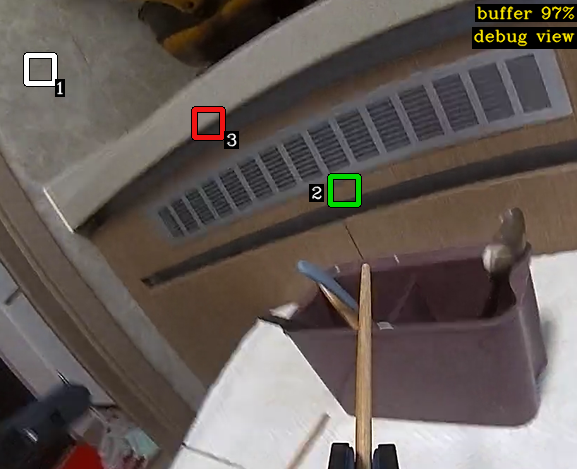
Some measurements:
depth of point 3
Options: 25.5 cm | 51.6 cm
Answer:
51.6 cm
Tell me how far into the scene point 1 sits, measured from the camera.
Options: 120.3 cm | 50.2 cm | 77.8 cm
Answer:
77.8 cm
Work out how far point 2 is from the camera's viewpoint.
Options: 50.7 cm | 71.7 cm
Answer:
50.7 cm
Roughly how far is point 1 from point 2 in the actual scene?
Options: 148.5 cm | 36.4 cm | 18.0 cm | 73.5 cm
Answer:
73.5 cm
